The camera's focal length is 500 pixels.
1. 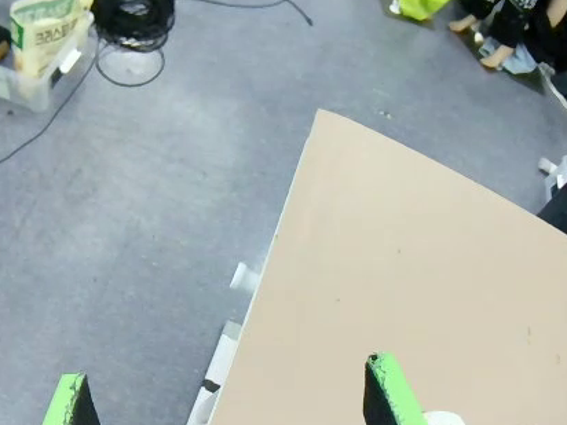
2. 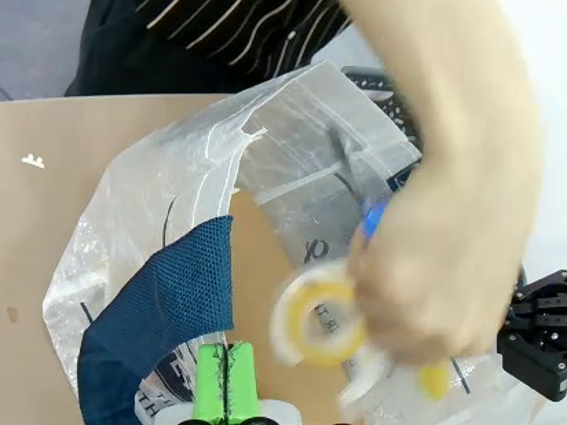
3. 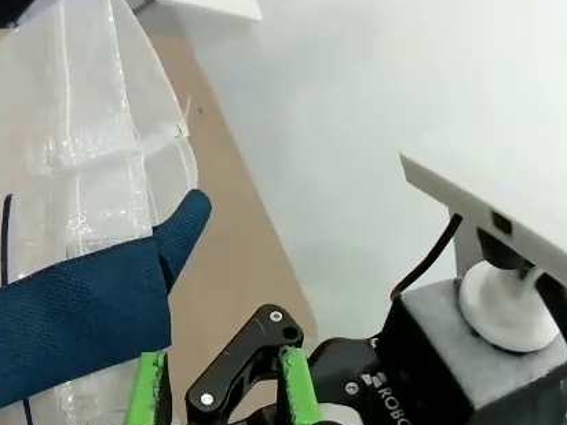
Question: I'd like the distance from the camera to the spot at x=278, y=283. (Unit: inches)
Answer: 32.2

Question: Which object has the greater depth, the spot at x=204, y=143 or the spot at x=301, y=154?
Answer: spot at x=301, y=154

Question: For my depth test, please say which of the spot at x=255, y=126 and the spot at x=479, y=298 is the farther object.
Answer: spot at x=255, y=126

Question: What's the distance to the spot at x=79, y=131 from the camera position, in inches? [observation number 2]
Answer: 17.4

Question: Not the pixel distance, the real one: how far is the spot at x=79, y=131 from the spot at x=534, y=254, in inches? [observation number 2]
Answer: 49.3

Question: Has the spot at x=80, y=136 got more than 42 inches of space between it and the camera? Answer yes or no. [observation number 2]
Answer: No.

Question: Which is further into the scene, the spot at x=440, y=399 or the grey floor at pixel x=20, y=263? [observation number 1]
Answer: grey floor at pixel x=20, y=263

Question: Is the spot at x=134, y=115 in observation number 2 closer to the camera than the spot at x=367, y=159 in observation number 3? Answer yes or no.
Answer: Yes.

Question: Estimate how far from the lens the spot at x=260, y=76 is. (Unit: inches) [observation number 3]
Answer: 52.5

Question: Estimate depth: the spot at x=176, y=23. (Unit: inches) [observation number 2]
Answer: 21.1

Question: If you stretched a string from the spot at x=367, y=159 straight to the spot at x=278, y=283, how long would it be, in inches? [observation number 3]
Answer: 22.9

